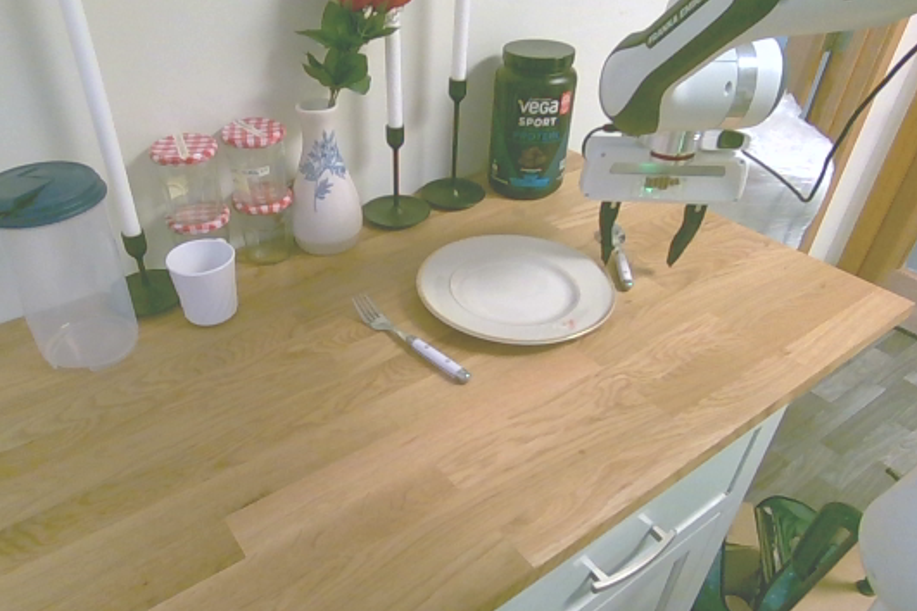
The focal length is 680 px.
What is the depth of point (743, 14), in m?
0.516
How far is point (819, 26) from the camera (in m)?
0.505
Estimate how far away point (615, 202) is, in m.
0.871
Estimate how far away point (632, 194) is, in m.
0.854
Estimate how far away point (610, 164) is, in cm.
83.6
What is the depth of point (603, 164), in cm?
83.5
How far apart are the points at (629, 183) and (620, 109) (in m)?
0.191
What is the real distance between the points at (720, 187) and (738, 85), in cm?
20.8
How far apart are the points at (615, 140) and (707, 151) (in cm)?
10.4
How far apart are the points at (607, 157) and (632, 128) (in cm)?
15.0
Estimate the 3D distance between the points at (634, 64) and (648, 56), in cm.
2.0
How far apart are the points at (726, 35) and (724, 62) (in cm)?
12.6
